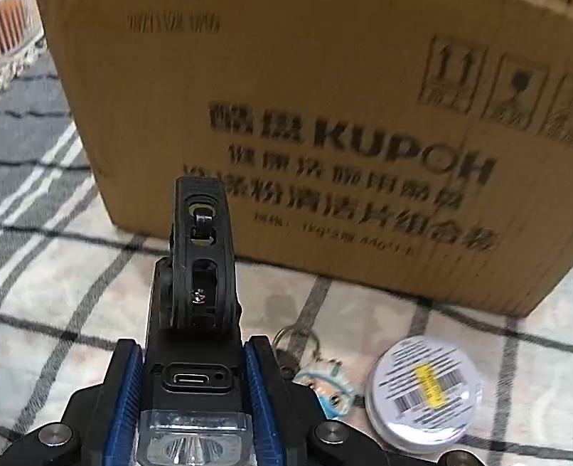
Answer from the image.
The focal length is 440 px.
Prompt: Tell me: the spot at x=468, y=41 or the spot at x=303, y=325, which is nearer the camera?
(a) the spot at x=303, y=325
(b) the spot at x=468, y=41
Response: (b)

Prompt: Which has the larger distance to the camera, the spot at x=268, y=397 or the spot at x=269, y=267?
(a) the spot at x=269, y=267
(b) the spot at x=268, y=397
Response: (a)

Prompt: Please determine whether the spot at x=321, y=369 is closer to the camera than the spot at x=377, y=109.
(a) No
(b) Yes
Response: (a)

Prompt: Quick one: depth of the spot at x=416, y=258?
(a) 18.6 cm
(b) 12.7 cm
(c) 8.7 cm
Response: (a)

Prompt: The spot at x=377, y=109 to the spot at x=468, y=41, how far?
(a) 3.8 cm
(b) 7.7 cm
Response: (a)

Prompt: Estimate the real-world distance between the spot at x=269, y=267 and the spot at x=268, y=397.
(a) 13.0 cm
(b) 6.4 cm
Response: (a)

